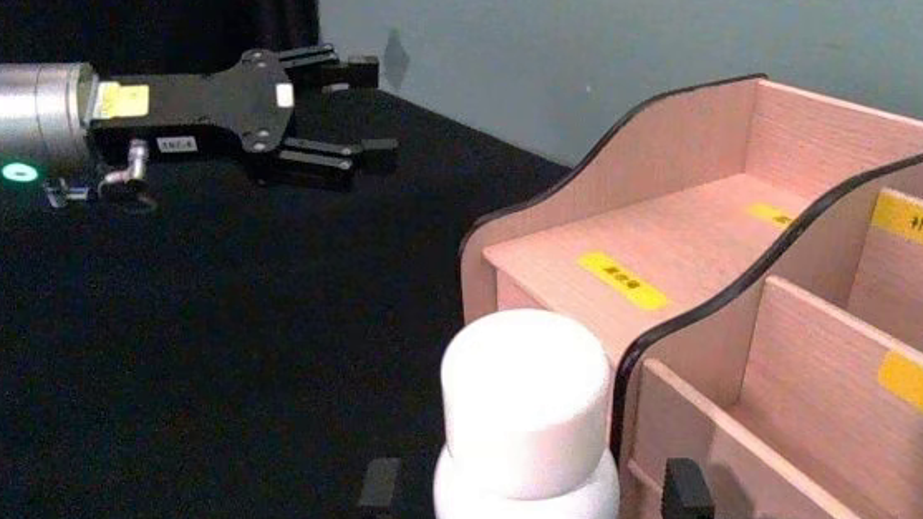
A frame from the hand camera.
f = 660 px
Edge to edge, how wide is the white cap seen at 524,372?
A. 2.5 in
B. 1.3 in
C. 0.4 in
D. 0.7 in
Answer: B
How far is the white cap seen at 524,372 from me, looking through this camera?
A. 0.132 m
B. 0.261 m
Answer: A
